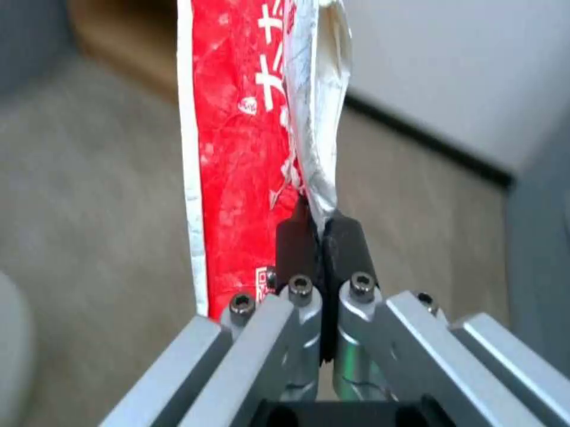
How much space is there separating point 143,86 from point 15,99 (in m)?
0.285

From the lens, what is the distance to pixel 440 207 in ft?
2.580

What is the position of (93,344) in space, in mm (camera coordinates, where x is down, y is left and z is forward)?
(160, 314, 468)

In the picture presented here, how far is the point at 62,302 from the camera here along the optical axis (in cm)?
49.3

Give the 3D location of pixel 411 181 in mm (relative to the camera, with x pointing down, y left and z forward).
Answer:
(-71, -355, 818)

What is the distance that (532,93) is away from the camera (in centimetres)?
72.3

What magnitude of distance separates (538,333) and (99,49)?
1140mm

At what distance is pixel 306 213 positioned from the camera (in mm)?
136

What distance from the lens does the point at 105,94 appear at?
0.778 m

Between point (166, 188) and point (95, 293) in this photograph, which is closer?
point (95, 293)

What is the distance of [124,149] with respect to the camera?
2.269 ft

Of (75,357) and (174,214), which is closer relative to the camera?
(75,357)

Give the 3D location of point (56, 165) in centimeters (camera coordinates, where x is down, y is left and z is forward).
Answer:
(-8.2, 51.0, 63.5)

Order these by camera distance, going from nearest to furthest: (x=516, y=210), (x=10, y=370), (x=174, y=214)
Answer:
(x=10, y=370), (x=174, y=214), (x=516, y=210)

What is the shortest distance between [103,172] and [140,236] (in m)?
0.168

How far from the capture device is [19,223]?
21.75 inches

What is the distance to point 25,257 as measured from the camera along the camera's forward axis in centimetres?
52.2

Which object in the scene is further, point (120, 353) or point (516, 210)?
point (516, 210)

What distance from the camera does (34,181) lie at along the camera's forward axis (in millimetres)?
605

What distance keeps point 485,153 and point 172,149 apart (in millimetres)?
874

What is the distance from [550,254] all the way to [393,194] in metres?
0.329

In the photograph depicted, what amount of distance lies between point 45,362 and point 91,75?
0.620 m

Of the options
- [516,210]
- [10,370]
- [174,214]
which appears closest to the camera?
[10,370]
